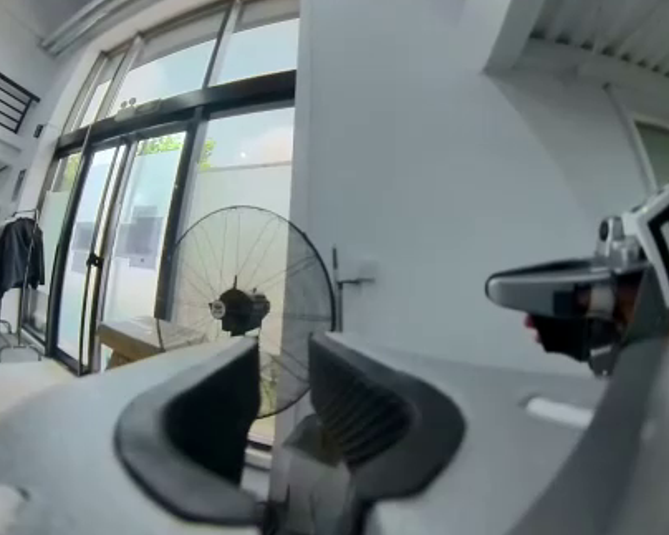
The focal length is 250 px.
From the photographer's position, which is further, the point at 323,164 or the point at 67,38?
the point at 67,38

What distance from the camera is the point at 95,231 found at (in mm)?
1608

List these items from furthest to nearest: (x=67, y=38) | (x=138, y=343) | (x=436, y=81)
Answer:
(x=67, y=38) > (x=436, y=81) > (x=138, y=343)

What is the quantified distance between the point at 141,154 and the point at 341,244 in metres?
2.03

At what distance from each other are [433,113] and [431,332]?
1079 millimetres

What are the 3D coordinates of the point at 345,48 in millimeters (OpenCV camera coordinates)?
(141, -1351, 1235)

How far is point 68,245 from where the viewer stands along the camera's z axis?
5.538 feet

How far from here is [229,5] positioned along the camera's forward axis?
5.506 feet

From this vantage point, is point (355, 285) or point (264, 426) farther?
point (264, 426)

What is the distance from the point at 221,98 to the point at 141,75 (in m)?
1.64

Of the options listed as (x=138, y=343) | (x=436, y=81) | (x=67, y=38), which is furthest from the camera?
(x=67, y=38)

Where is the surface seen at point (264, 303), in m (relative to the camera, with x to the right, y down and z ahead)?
(-0.268, 0.148, 0.966)

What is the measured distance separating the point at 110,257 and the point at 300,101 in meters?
1.99

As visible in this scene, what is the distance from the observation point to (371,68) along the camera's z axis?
1216mm

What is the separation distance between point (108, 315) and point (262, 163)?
1.82 metres

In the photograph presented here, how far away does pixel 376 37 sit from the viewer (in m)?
1.22

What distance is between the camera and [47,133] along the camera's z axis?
159.1 centimetres

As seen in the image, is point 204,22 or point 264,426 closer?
point 264,426

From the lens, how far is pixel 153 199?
161.6 cm

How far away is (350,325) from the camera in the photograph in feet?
3.83

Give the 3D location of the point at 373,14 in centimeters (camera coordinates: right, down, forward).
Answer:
(38.4, -170.6, 123.4)

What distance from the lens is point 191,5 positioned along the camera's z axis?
1.67 m

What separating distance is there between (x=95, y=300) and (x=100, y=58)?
12.401ft
